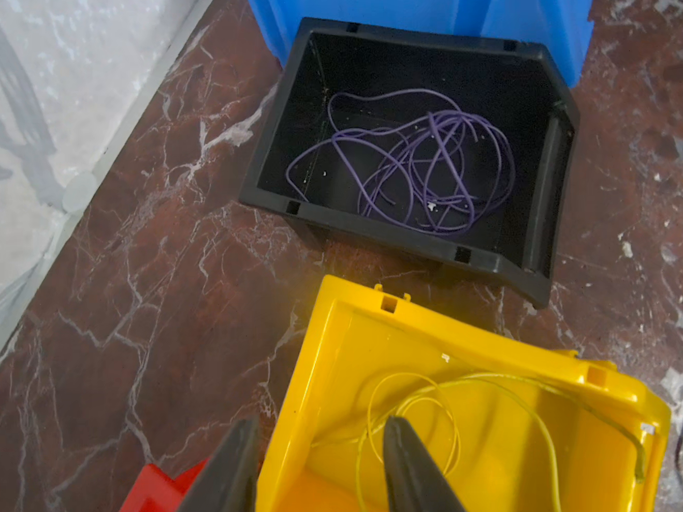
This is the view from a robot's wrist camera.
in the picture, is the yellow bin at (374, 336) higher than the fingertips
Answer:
yes
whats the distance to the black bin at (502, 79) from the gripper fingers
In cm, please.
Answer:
20.5 centimetres
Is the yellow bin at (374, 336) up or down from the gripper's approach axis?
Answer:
down
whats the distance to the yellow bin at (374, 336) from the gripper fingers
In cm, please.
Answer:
14.7 centimetres
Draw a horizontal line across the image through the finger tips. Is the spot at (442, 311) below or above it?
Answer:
above
